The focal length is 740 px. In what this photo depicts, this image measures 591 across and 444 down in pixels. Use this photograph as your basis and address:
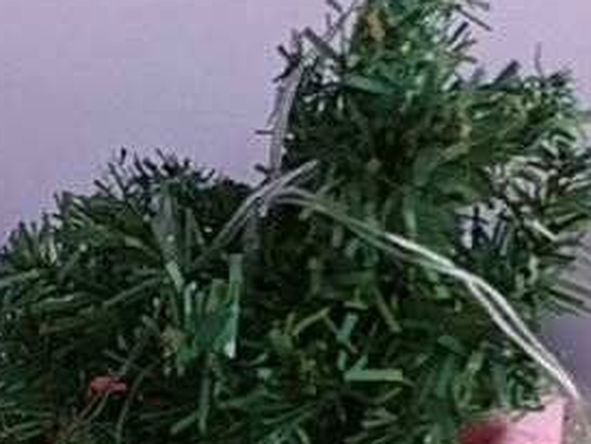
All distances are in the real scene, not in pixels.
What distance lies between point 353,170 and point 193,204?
6.1cm

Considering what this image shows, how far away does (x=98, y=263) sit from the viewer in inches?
7.66

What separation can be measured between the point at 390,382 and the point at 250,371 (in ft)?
0.09

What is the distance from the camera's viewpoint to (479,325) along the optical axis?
0.474 ft

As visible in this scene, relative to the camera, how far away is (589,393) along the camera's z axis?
0.93 meters

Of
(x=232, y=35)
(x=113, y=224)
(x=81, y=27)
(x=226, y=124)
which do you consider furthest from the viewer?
(x=226, y=124)

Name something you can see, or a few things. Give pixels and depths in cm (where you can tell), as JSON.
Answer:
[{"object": "thin clear wire", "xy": [377, 228]}, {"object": "tree", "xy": [293, 332], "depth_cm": 14.3}]

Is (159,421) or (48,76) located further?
(48,76)

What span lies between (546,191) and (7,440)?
0.17 m

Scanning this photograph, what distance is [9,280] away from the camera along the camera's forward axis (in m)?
0.19

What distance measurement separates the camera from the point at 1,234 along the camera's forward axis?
63.4 centimetres

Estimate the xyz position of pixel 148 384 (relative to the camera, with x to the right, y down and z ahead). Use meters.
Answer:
(-0.038, 0.041, 0.183)

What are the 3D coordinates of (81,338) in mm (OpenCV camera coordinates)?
(-58, 31, 192)

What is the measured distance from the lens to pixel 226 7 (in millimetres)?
606

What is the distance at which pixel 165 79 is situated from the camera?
62.0 centimetres

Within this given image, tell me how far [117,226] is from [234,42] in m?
0.46

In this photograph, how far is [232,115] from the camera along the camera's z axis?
669 mm

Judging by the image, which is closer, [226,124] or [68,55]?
[68,55]
